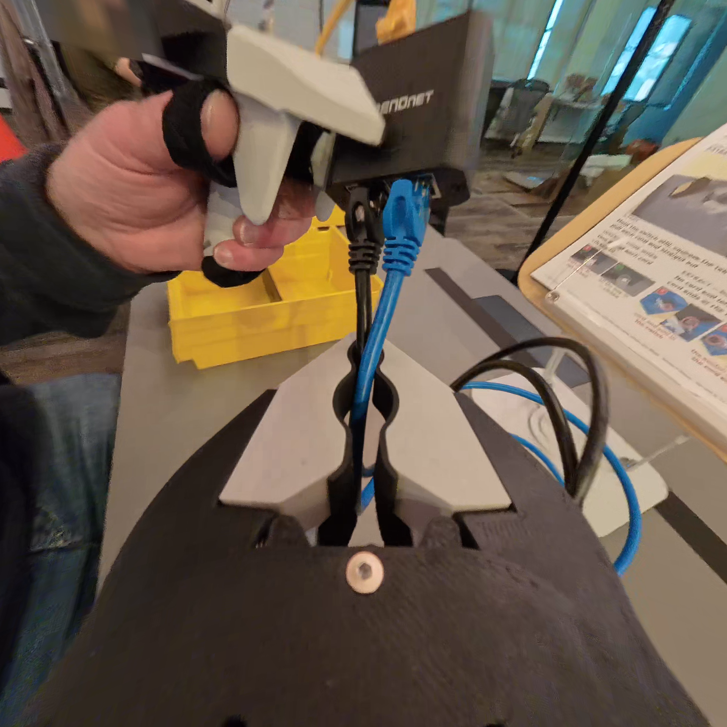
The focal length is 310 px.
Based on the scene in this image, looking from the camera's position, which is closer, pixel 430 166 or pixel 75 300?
pixel 430 166

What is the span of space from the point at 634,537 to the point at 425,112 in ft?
1.133

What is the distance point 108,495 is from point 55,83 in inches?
74.19

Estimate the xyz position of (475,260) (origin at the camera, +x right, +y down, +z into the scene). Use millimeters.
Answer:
(284, -261, 774)

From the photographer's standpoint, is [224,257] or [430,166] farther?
[224,257]

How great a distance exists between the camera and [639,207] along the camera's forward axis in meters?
0.333

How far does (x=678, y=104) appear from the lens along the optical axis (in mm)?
3900

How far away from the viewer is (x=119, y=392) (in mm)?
407

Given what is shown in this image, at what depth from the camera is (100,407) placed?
1.250 ft

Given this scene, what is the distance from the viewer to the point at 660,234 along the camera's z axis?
31.4 centimetres

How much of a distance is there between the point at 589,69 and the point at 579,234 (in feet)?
22.098

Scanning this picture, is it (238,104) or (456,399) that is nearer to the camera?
(456,399)

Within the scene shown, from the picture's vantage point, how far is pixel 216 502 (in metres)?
0.064

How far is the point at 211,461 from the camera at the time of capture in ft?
0.236

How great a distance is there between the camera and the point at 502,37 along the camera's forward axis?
15.018 feet

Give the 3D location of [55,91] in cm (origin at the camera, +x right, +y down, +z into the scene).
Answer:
(-129.2, -113.9, 127.9)

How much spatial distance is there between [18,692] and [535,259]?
2.042 feet

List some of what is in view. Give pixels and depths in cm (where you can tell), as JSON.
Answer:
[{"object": "black plug", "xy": [362, 228], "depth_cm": 11.0}, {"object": "instruction board", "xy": [649, 255], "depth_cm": 31.2}, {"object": "blue plug", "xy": [405, 220], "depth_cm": 10.1}, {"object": "black cord", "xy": [364, 299]}, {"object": "switch", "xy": [424, 117], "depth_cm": 9.5}, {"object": "yellow bin", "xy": [267, 315], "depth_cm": 40.2}]
